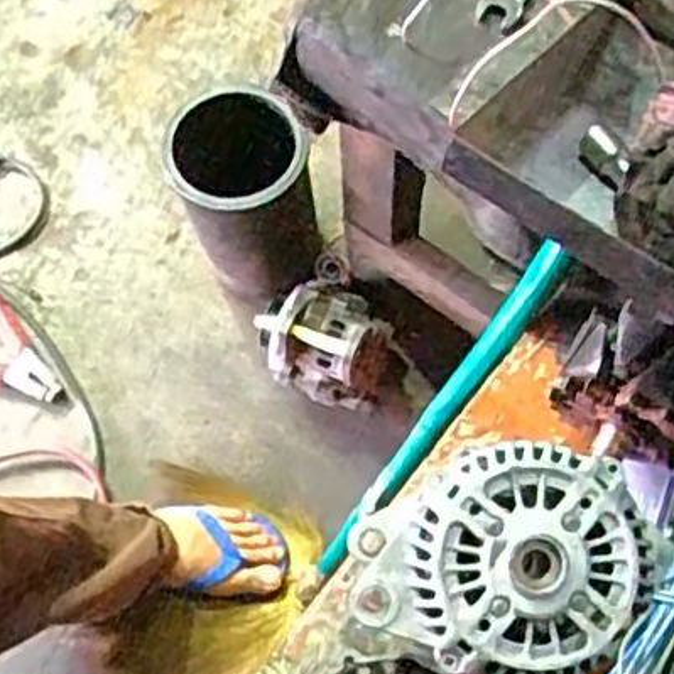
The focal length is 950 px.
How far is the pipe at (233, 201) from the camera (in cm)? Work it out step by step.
Edges: (209, 93), (299, 284)
Physical size ≈ 25.1 cm
Apparent size = sqrt((299 - 209)^2 + (284 - 93)^2) = 211 px
Distance = focal length * physical size / apparent size = 950 * 25.1 / 211 = 113.0 cm
